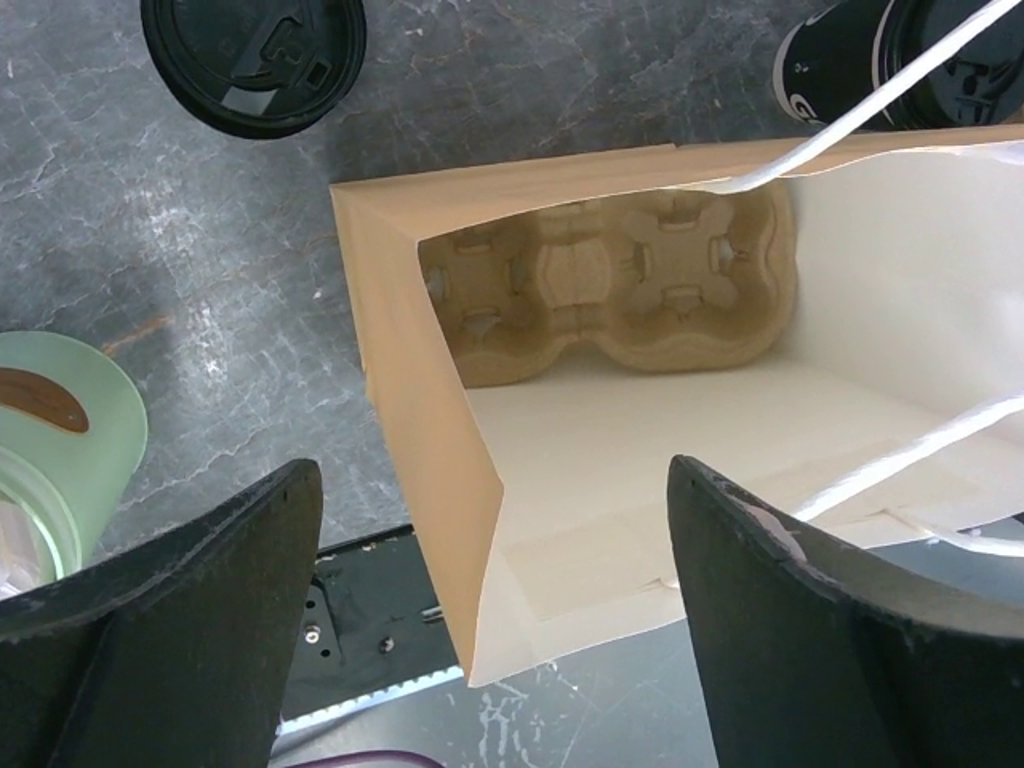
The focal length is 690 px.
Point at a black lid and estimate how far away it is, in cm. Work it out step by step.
Location: (256, 60)
Opposite edges: (157, 69), (359, 69)
Size in pixels = 359 − 157 = 202 px
True size ≈ 8.7 cm
Depth = focal length × true size / size in pixels = 690 × 8.7 / 202 = 29.7 cm
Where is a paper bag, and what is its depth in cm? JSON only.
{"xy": [557, 528], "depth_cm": 23.1}
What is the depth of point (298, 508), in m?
0.130
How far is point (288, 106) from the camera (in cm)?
32.2
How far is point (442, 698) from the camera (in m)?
0.505
